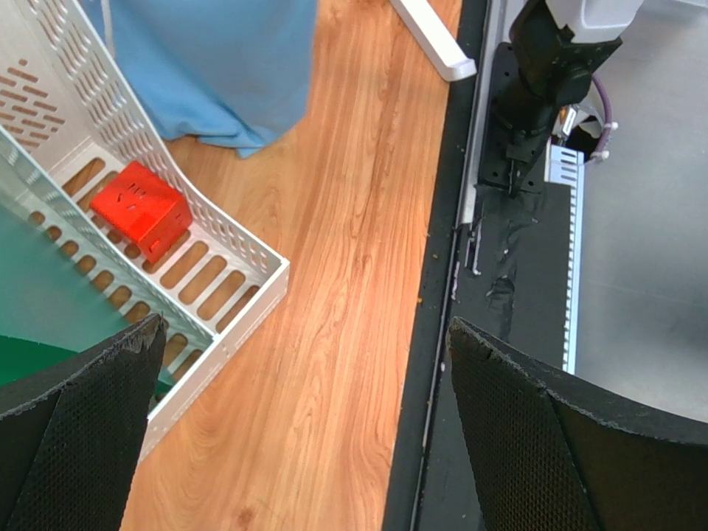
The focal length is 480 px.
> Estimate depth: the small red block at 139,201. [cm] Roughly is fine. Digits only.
41
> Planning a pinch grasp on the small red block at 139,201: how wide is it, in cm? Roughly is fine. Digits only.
8
